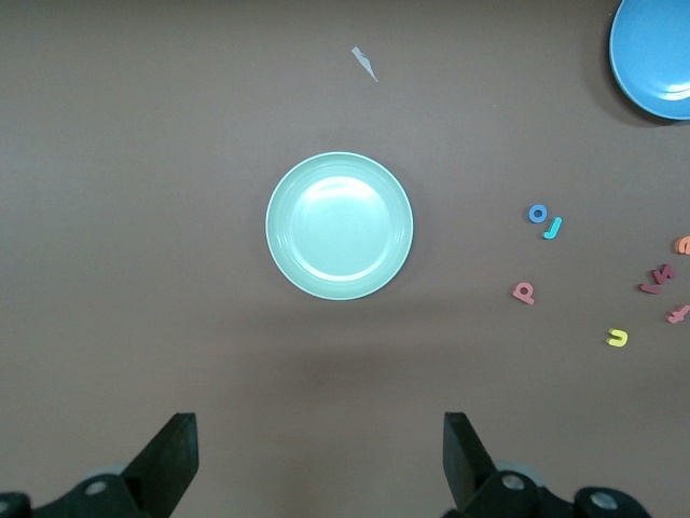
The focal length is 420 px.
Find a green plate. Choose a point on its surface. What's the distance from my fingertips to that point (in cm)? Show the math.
Where the fingertips would meet: at (322, 421), depth ~ 16.4 cm
Green plate: at (337, 226), depth ~ 57.8 cm
Forward = object depth - fingertip depth = 57.8 - 16.4 = 41.4 cm
Right of the fingertips ~ -0.4 cm
Down from the fingertips ~ -11.4 cm
Distance = sqrt(forward**2 + right**2 + down**2) = sqrt(41.4**2 + (-0.4)**2 + (-11.4)**2) = 42.9 cm
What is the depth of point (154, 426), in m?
0.623
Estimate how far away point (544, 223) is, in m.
0.577
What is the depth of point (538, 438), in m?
0.611
